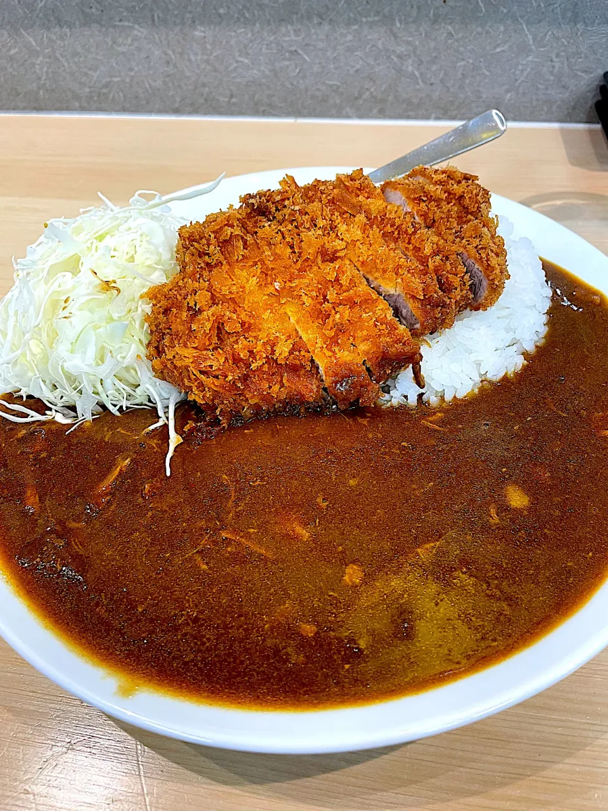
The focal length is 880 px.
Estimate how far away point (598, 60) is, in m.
0.524
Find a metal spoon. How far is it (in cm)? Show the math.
Pixel: (445, 145)
Edges: (370, 179), (503, 119)
Size in the image = sqrt((503 - 370)^2 + (179 - 119)^2) = 146 px
Physical size: about 6.8 cm
Depth = focal length * physical size / size in the image = 880 * 6.8 / 146 = 41.0 cm
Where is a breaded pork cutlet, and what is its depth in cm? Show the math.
Pixel: (321, 289)
Edges: (148, 355), (494, 223)
Size in the image = sqrt((494 - 148)^2 + (355 - 223)^2) = 370 px
Physical size: about 14.8 cm
Depth = focal length * physical size / size in the image = 880 * 14.8 / 370 = 35.2 cm
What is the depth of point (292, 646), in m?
0.286
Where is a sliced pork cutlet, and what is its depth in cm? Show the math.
Pixel: (359, 243)
Edges: (281, 182), (453, 318)
Size in the image = sqrt((453 - 281)^2 + (318 - 182)^2) = 219 px
Physical size: about 8.9 cm
Depth = focal length * physical size / size in the image = 880 * 8.9 / 219 = 35.8 cm
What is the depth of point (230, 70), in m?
0.555
